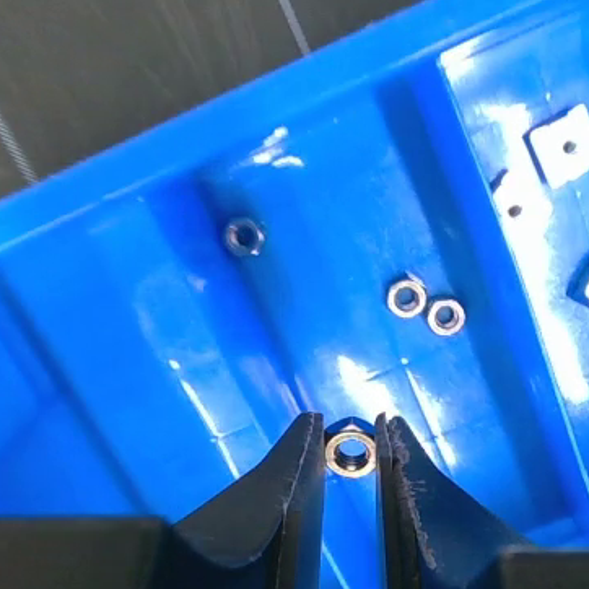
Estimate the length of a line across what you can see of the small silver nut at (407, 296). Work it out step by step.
True span ~ 1.4 cm
Edges: (387, 305), (425, 290)
Span in pixels = sqrt((425 - 387)**2 + (305 - 290)**2) = 41 px
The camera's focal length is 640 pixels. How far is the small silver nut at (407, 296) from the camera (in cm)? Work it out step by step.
Distance = focal length * true span / span in pixels = 640 * 1.4 / 41 = 21.9 cm
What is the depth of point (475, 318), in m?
0.23
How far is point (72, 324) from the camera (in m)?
0.23
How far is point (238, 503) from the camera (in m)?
0.09
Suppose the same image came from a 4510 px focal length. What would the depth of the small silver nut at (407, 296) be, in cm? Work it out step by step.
Distance = focal length * true span / span in pixels = 4510 * 1.4 / 41 = 154.0 cm
